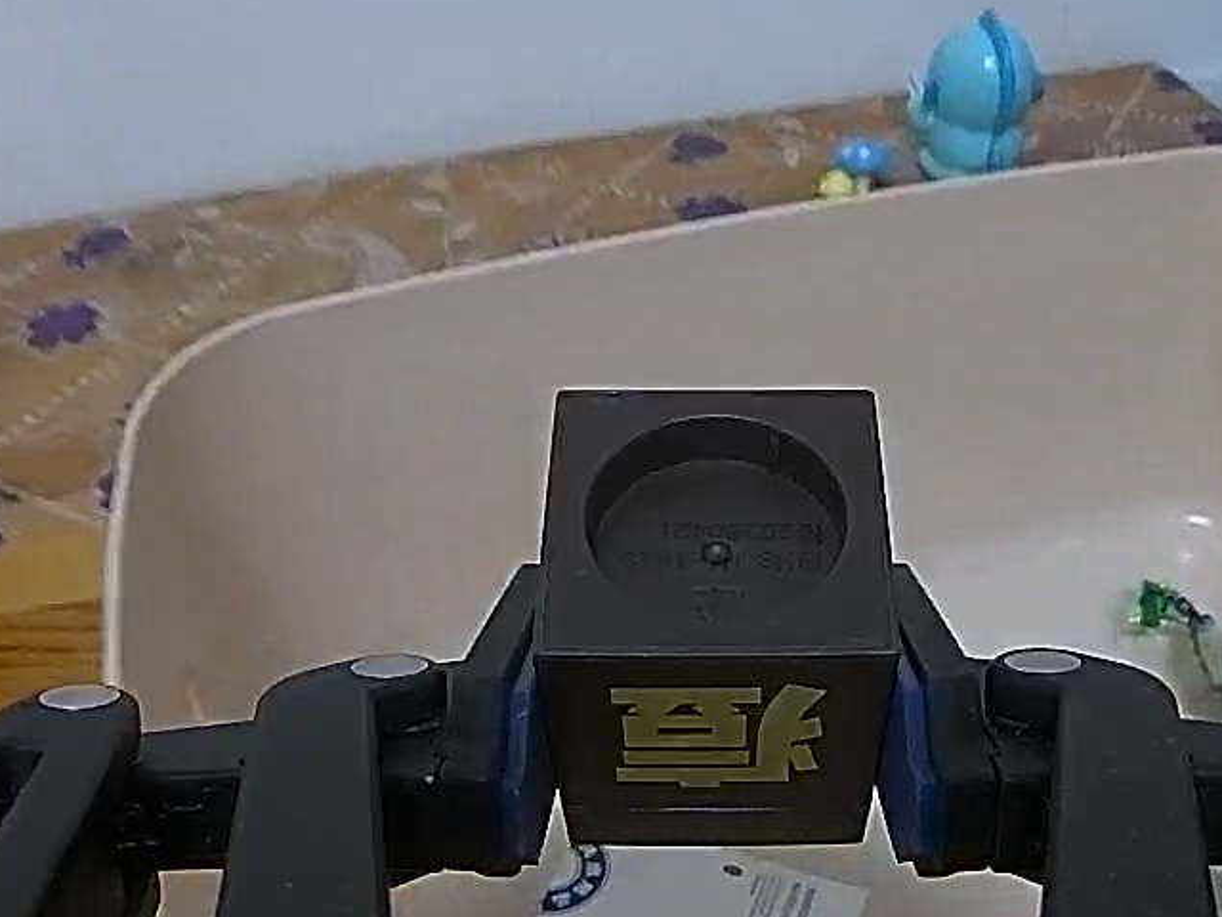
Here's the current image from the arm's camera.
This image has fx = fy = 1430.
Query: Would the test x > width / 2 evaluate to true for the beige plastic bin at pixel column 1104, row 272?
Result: yes
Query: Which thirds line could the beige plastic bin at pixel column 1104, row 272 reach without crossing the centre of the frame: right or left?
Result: right
